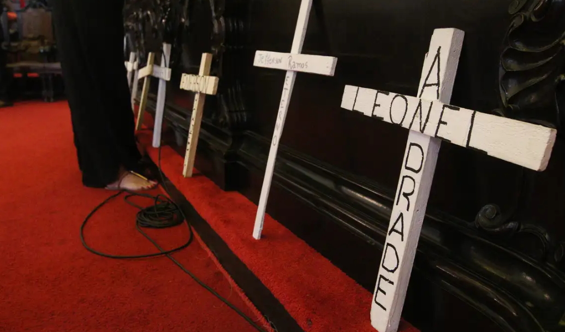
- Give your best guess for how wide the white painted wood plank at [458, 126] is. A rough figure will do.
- 6 centimeters.
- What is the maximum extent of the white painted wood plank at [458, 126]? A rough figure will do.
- 38 centimeters.
